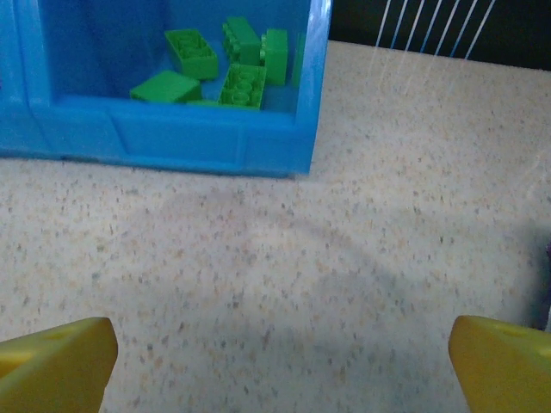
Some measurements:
**Question:** What's the distance to the tray at column 207, row 138 from the camera position? No need to be exact. Don't use digits.
**Answer:** One hundred eighty-four millimetres

**Question:** Depth check: is the green legos at column 244, row 87 in front of pixel column 222, row 243 from the camera's point of view? Reply YES or NO.
**Answer:** NO

**Question:** How far does the camera sit from pixel column 412, row 272? No need to be exact. Don't use digits.
**Answer:** One hundred ninety millimetres

**Question:** Let me check the distance from the green legos at column 244, row 87 to the tray at column 207, row 138. No need to be exact. Don't use digits.
**Answer:** Ninety-seven millimetres

**Question:** Pixel column 289, row 134 — depth? No need to be exact. Don't use digits.
**Answer:** One hundred eighty millimetres

**Question:** What's the camera depth reading for pixel column 249, row 162? No need to be exact. Don't use digits.
**Answer:** One hundred ninety-eight millimetres

**Question:** Looking at this photo, what's the depth of pixel column 119, row 133? No need to be exact. Don't use digits.
**Answer:** One hundred eighty-five millimetres

